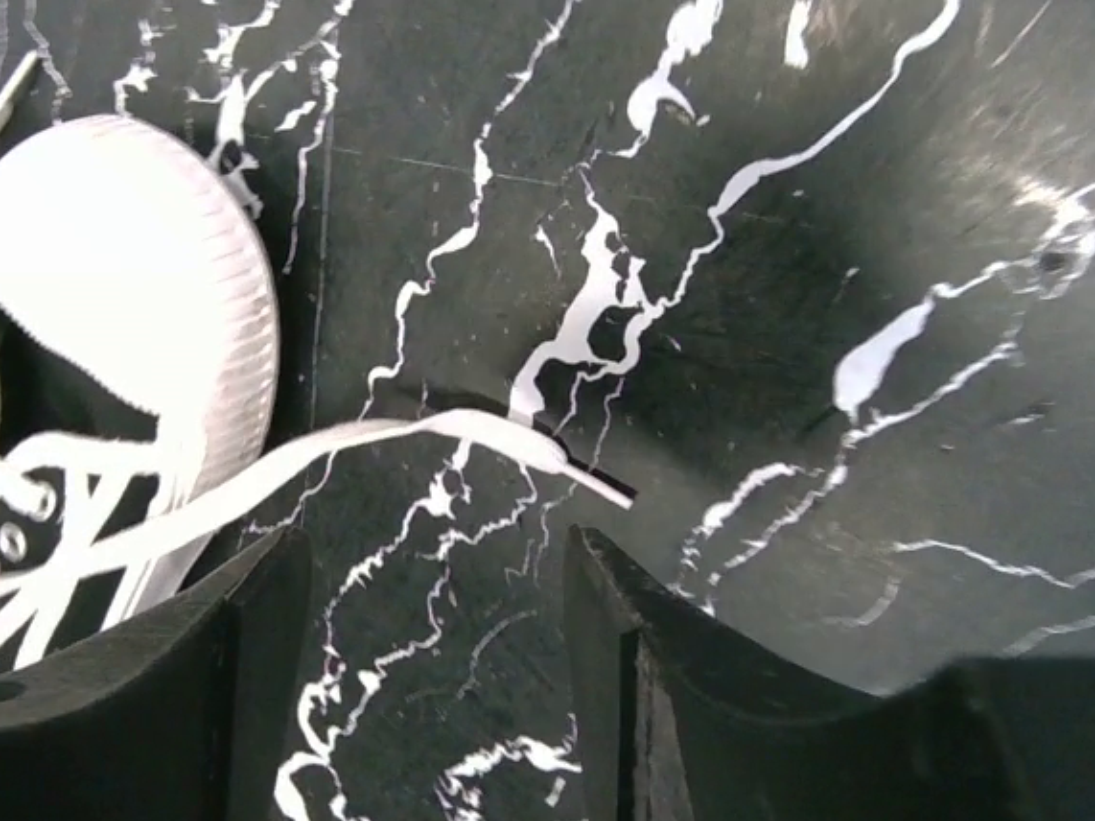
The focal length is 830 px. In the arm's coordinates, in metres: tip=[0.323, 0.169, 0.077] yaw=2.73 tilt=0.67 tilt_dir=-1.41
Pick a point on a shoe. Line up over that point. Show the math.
Shoe: at (93, 422)
Going straight down, the gripper lands at: (539, 444)
Gap right in the image ≈ -0.099 m
Gap up in the image ≈ 0.007 m
Image right, in the arm's axes = (cos(yaw), sin(yaw)) = (cos(2.73), sin(2.73)) = (-0.916, 0.400)
Image up, in the arm's axes = (-sin(yaw), cos(yaw)) = (-0.400, -0.916)
Move = gap right · image right + gap up · image up = -0.099 · (-0.916, 0.400) + 0.007 · (-0.400, -0.916) = (0.088, -0.046) m
Target = tip + move = (0.323, 0.169) + (0.088, -0.046) = (0.411, 0.123) m
Distance to move = √(0.088² + (-0.046)²) = 0.099 m
Lined up before the move (within 0.02 m)? 0.099 ≥ 0.02, so no
